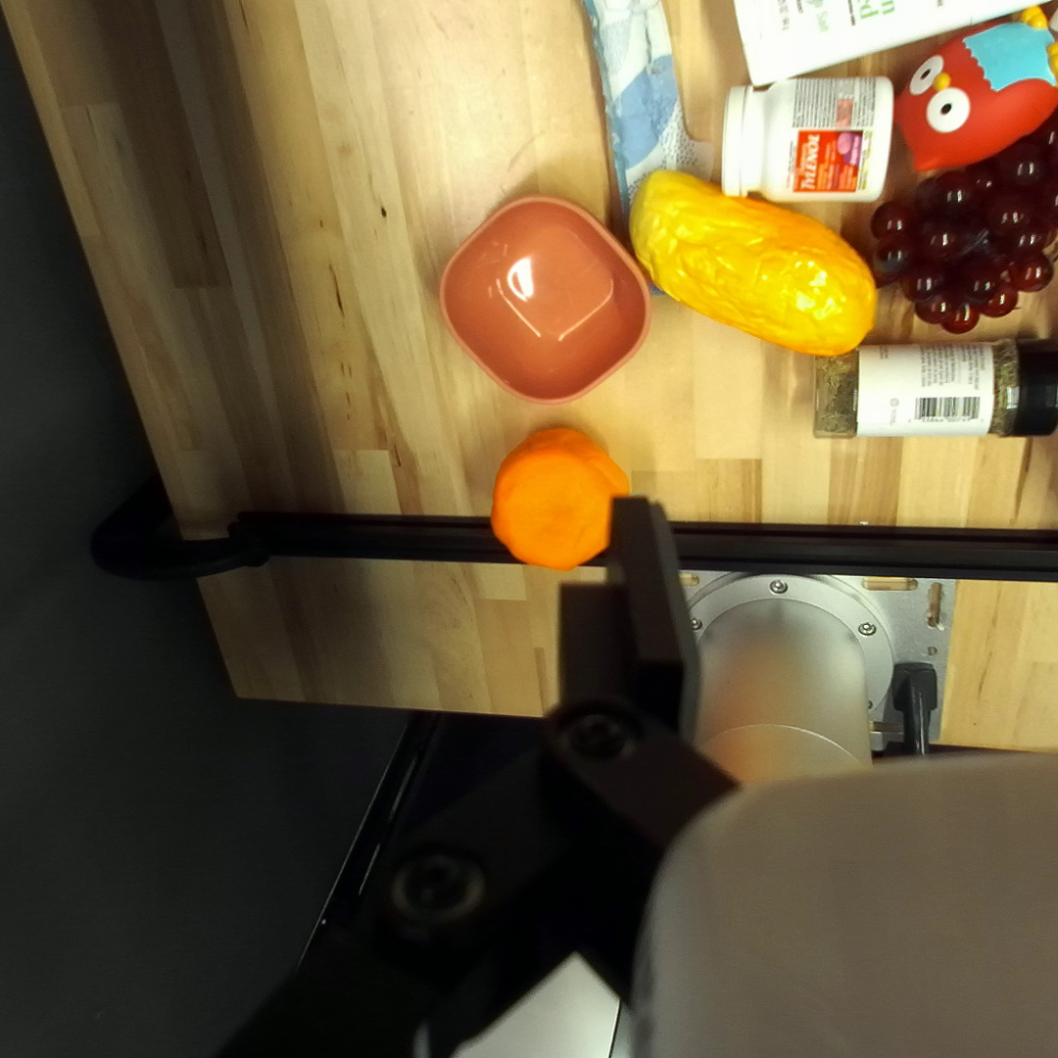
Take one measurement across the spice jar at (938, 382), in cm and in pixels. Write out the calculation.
Actual size ≈ 4.1 cm
Opposite edges: (938, 344), (939, 434)
Apparent size = √((939 - 938)² + (434 - 344)²) = 90 px
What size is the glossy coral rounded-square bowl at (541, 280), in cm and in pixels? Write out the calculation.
Actual size ≈ 9.5 cm
Opposite edges: (478, 229), (613, 371)
Apparent size = √((613 - 478)² + (371 - 229)²) = 196 px
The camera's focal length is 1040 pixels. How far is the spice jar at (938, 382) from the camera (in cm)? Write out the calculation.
Distance = focal length × actual size / apparent size = 1040 × 4.1 / 90 = 47.4 cm
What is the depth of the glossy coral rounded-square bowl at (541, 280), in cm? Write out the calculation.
Distance = focal length × actual size / apparent size = 1040 × 9.5 / 196 = 50.4 cm
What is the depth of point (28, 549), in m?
0.588
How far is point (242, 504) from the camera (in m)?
0.651
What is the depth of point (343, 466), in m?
0.619
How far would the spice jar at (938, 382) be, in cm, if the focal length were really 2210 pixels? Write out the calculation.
Distance = focal length × actual size / apparent size = 2210 × 4.1 / 90 = 100.7 cm
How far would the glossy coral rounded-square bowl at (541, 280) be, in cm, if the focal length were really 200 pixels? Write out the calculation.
Distance = focal length × actual size / apparent size = 200 × 9.5 / 196 = 9.7 cm
